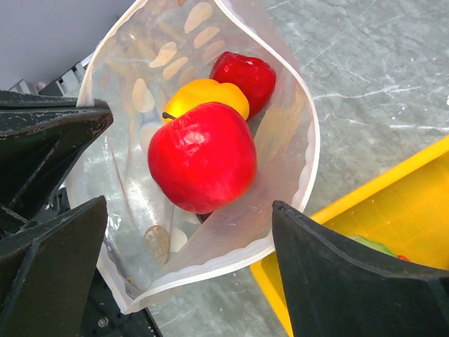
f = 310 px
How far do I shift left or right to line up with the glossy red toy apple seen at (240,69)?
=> 1.9in right
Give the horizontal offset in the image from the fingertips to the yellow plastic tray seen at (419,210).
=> 9.6in right
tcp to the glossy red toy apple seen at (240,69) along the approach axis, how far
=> 7.8in
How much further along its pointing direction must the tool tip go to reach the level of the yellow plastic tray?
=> 3.7in
